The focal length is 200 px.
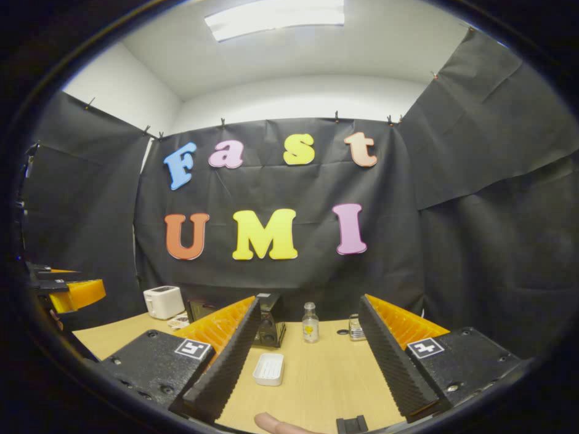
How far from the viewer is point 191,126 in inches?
63.58

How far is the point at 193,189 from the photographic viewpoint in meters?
1.14

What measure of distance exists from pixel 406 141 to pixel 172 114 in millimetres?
2340

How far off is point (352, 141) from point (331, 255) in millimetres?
831

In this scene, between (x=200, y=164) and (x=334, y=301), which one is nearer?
(x=334, y=301)

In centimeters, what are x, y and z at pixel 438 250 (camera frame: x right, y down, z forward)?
(74.5, 18.7, 77.7)

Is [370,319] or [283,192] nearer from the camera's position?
[370,319]

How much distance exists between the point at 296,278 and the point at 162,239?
2.881 ft

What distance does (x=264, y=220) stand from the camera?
1089mm

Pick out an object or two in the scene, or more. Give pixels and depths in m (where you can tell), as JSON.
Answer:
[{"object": "oven", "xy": [268, 327], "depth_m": 0.577}, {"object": "lit panel", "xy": [275, 16]}, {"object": "white rectangular dish", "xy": [268, 369], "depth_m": 0.413}]

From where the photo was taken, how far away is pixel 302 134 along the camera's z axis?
1.21 m

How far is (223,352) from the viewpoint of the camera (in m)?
0.07

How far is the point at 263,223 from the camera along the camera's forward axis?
1084 mm

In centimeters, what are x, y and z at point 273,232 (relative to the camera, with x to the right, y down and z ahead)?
(-8.9, 9.4, 106.4)

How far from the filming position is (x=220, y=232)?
1.07m

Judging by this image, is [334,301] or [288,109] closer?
[334,301]

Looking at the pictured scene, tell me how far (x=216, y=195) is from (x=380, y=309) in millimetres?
1142

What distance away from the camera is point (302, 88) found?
160.4 centimetres
